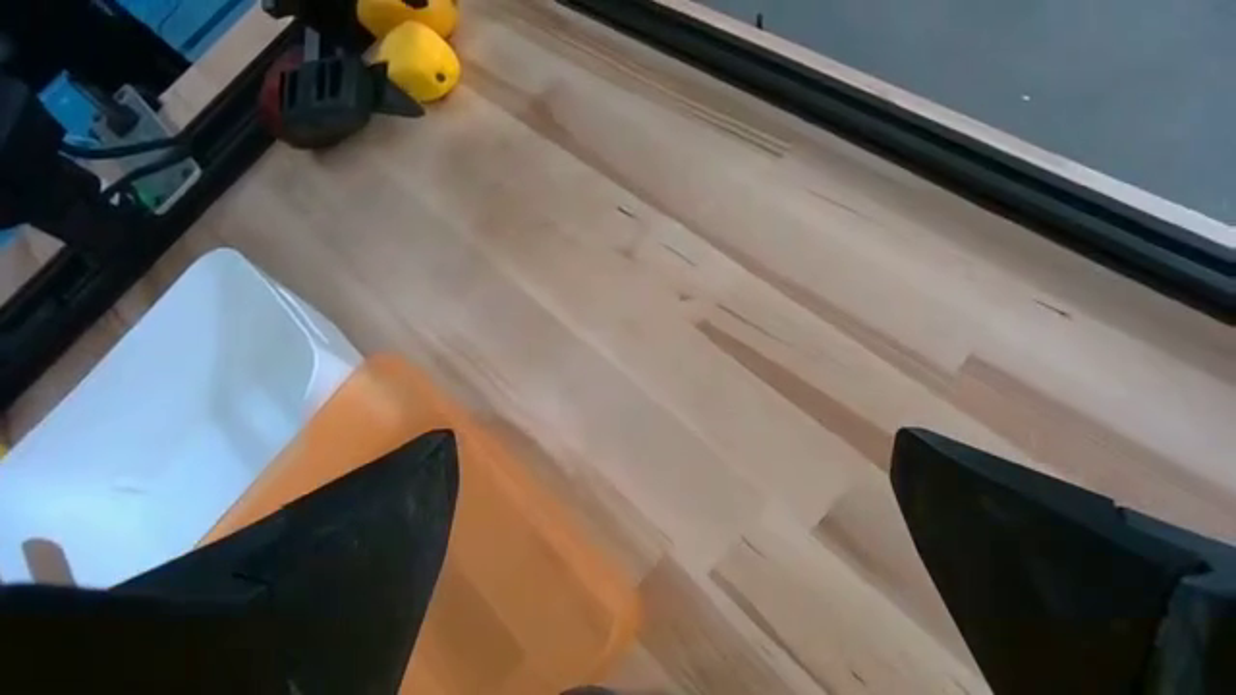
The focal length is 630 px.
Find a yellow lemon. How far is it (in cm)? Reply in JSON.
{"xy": [418, 56], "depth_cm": 44.6}
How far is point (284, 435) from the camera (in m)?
0.395
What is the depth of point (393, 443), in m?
0.358
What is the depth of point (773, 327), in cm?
32.9
